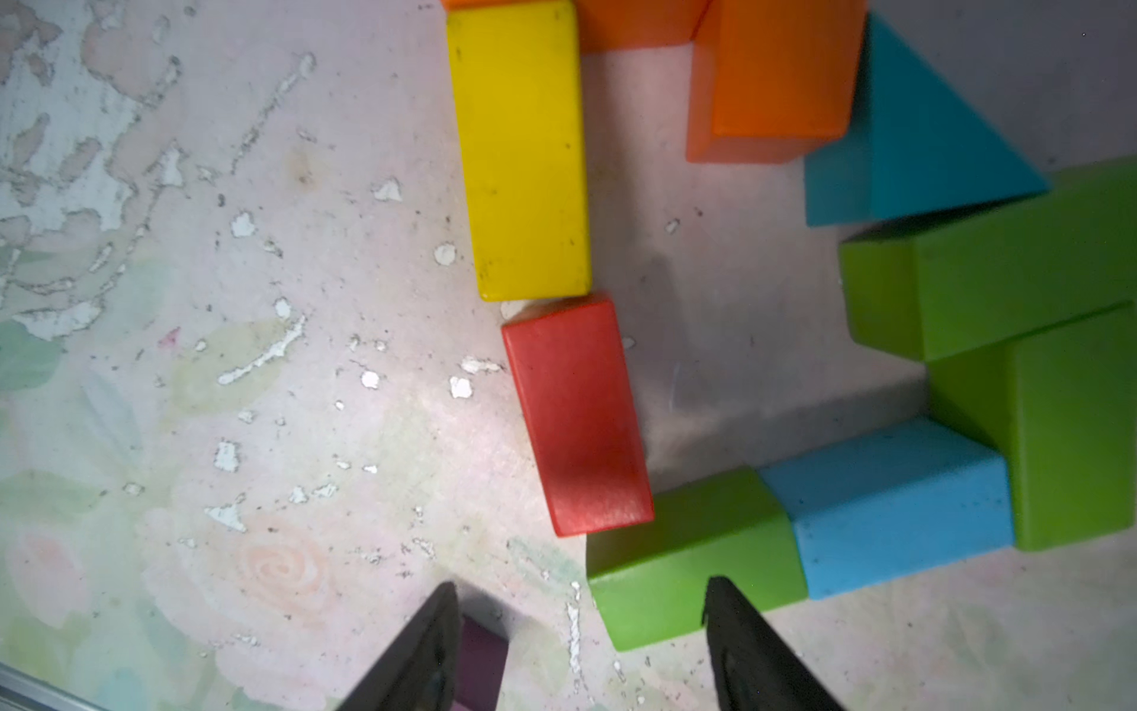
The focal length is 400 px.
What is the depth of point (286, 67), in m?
0.114
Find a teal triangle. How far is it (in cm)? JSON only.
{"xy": [921, 156], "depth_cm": 8.9}
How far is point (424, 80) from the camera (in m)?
0.114
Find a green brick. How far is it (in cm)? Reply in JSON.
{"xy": [720, 529], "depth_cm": 11.8}
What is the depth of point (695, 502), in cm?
13.1
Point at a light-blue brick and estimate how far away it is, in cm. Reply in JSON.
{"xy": [898, 499], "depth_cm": 11.1}
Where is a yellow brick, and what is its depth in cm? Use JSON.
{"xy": [515, 48], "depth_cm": 8.9}
